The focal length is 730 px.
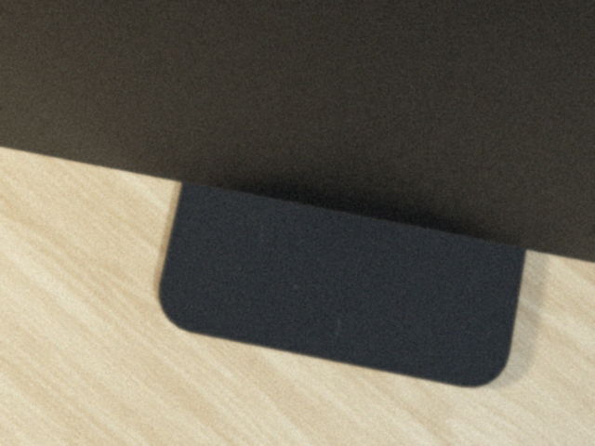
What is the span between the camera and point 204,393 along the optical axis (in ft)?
1.473

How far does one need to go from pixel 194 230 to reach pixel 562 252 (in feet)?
0.708

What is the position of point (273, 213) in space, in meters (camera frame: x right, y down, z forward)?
(-0.015, -0.006, 0.453)

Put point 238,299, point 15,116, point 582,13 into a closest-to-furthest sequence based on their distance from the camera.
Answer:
point 582,13, point 15,116, point 238,299

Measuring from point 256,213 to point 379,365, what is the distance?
120 millimetres

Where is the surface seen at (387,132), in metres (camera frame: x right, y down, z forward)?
(0.026, -0.026, 0.209)

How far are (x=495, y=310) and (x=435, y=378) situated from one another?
0.055 meters

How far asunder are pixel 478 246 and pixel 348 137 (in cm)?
25.0

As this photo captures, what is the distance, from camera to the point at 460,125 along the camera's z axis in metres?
0.189

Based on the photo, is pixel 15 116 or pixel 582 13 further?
pixel 15 116

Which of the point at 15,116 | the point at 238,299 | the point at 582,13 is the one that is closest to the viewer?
the point at 582,13

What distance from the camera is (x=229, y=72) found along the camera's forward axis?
0.599 ft

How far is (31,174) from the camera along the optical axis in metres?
0.467

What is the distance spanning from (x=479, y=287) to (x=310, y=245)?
10.7 cm

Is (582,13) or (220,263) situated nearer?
(582,13)

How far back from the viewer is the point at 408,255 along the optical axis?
1.473ft

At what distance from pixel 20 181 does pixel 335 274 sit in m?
0.210

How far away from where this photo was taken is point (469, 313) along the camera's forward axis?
0.445 m

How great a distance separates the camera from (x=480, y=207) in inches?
11.52

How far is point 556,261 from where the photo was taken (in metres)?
0.458

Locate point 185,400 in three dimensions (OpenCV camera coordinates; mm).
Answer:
(-69, 110, 449)

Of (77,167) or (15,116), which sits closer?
(15,116)

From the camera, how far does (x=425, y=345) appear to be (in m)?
0.442
